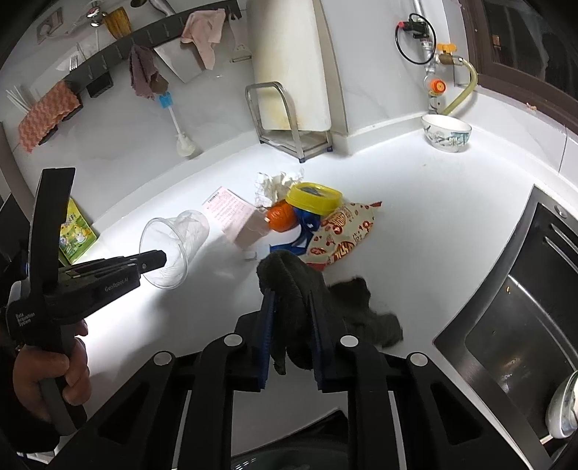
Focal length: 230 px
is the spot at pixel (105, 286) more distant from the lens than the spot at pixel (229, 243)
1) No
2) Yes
1
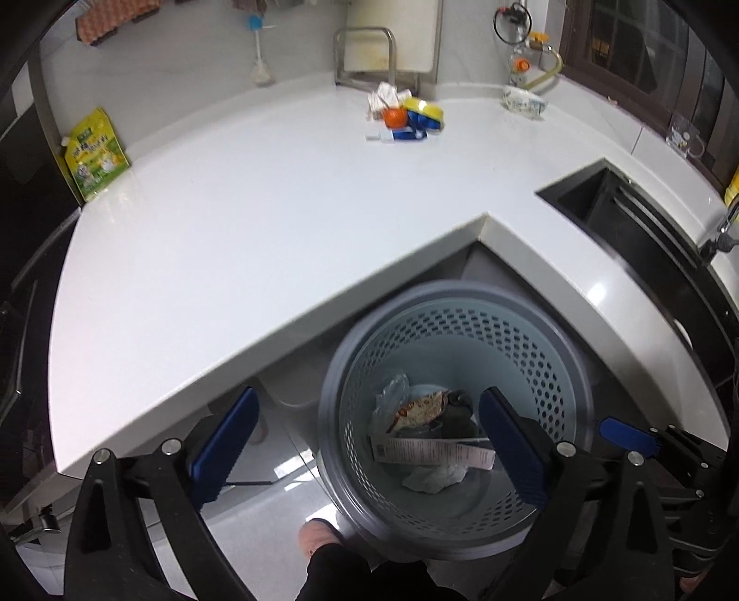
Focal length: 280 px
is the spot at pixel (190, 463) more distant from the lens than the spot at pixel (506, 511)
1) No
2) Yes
1
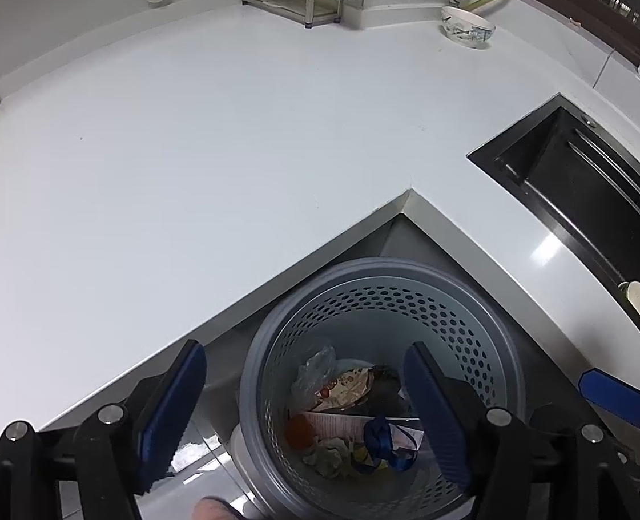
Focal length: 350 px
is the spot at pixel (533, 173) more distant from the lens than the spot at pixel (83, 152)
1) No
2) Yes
2
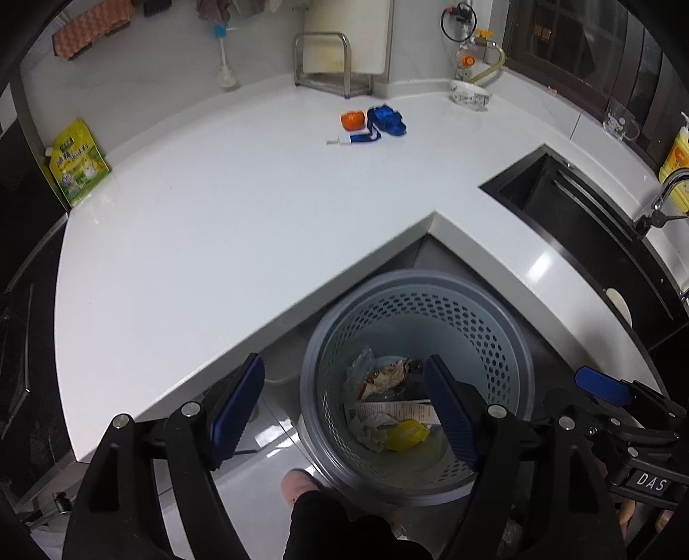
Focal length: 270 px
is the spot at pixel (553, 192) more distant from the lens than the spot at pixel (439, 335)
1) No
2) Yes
2
